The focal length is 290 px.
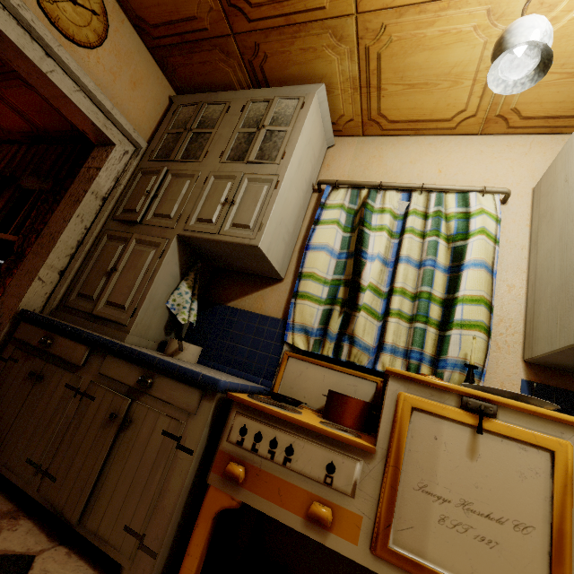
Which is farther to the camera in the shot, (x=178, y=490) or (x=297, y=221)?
(x=297, y=221)

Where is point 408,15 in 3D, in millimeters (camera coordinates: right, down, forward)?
(672, -1499, 1586)

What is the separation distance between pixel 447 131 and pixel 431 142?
0.40 ft

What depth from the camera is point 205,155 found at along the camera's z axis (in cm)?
208

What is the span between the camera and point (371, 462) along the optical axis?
1.00m

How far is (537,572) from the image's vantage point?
2.60ft

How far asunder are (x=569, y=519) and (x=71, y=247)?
9.02 feet

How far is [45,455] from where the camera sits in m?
1.36

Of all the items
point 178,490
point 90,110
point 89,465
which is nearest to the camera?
point 178,490

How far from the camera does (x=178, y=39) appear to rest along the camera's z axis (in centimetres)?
210

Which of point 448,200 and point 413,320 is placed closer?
point 413,320

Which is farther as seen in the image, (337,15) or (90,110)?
(90,110)

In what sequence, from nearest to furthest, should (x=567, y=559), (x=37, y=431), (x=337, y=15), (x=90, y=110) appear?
(x=567, y=559) < (x=37, y=431) < (x=337, y=15) < (x=90, y=110)

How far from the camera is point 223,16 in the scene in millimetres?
1869

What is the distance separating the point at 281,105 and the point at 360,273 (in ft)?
4.40

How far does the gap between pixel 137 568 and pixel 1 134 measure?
19.2 feet

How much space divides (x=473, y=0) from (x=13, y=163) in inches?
188

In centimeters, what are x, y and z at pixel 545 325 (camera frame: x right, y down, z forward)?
(122, 18, 136)

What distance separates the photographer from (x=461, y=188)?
6.05 ft

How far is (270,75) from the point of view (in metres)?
2.15

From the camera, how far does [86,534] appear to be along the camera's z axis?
1.17 metres

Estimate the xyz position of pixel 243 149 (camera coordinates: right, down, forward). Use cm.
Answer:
(-30, -96, 201)

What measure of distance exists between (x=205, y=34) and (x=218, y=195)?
3.88 feet
